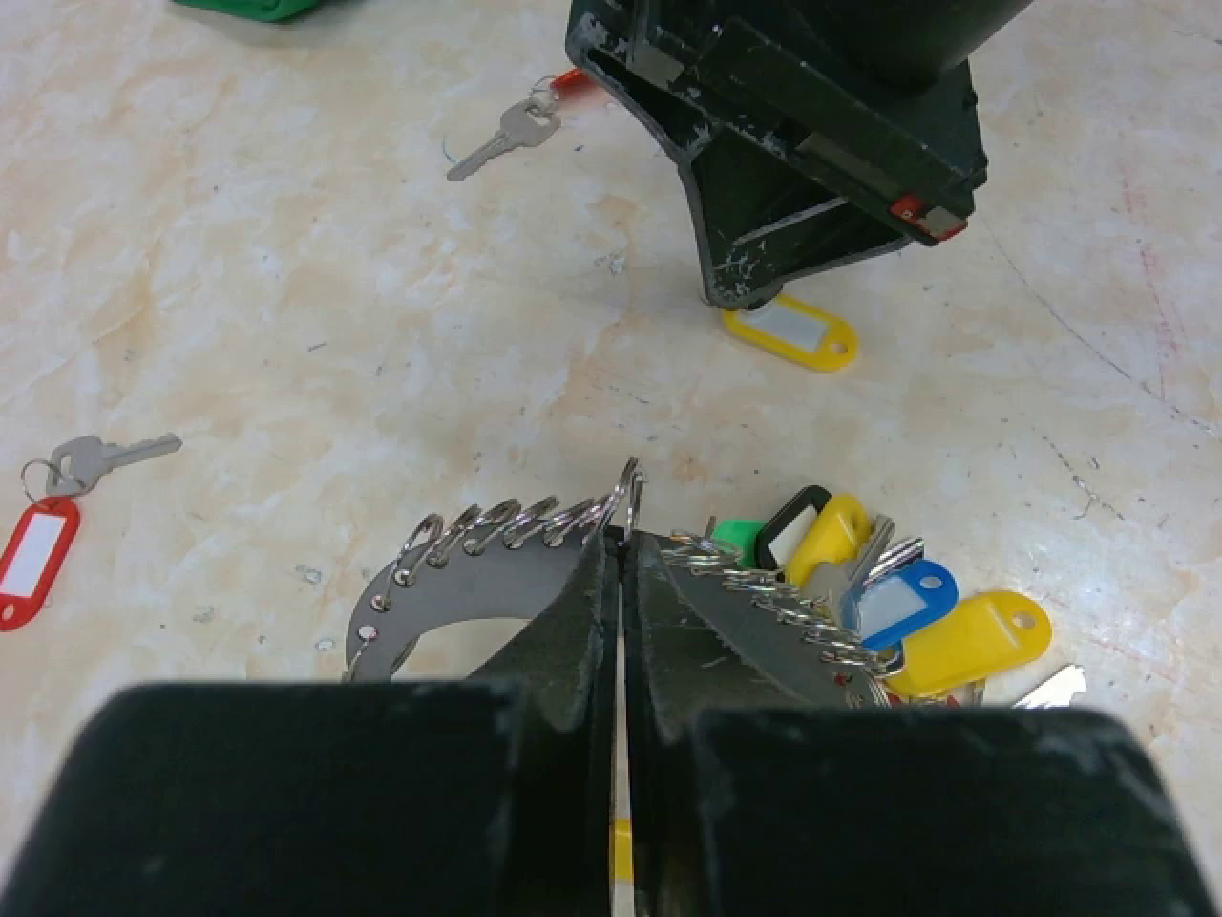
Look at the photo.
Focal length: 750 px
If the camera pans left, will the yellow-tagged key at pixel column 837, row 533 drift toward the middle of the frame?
No
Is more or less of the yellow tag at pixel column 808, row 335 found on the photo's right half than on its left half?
More
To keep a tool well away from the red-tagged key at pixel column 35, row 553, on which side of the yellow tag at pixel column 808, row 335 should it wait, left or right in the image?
Right
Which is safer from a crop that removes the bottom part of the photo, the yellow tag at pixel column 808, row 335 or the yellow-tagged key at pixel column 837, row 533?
The yellow tag
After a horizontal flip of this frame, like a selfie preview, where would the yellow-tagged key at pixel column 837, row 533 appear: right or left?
Left
